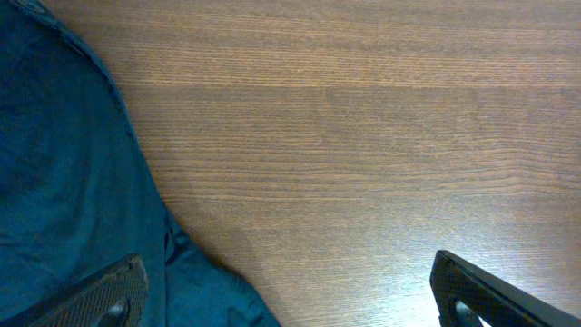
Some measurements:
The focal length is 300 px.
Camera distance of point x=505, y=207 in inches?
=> Somewhere near 11.2 in.
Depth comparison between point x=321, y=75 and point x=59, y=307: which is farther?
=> The farther one is point x=321, y=75.
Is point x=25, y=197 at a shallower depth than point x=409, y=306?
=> Yes.
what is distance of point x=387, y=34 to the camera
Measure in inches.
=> 11.3 in.
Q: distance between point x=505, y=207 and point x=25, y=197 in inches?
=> It comes to 16.5 in.
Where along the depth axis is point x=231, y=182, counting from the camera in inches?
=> Approximately 10.4 in.
